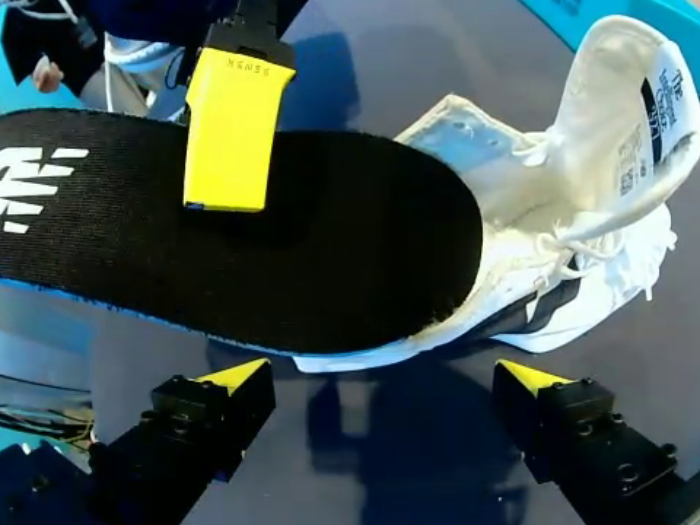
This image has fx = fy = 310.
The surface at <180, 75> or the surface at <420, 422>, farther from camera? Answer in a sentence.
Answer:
Seen from the camera, of the surface at <180, 75> and the surface at <420, 422> the further one is the surface at <420, 422>.
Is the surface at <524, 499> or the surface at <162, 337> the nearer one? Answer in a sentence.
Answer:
Comparing the surface at <524, 499> with the surface at <162, 337>, the nearer to the camera is the surface at <524, 499>.
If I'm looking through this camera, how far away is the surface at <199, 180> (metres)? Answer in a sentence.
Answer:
The distance between the lens and the surface at <199, 180> is 0.07 m.
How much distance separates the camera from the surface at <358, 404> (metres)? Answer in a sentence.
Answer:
The range from the camera to the surface at <358, 404> is 0.18 m.
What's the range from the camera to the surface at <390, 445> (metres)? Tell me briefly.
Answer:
The scene depth at the surface at <390, 445> is 0.17 m.
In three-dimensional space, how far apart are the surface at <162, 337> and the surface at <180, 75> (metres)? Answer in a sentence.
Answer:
The distance separating the surface at <162, 337> and the surface at <180, 75> is roughly 0.21 m.
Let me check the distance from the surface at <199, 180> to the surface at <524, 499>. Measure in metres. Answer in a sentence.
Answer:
From the surface at <199, 180> to the surface at <524, 499> it is 0.24 m.
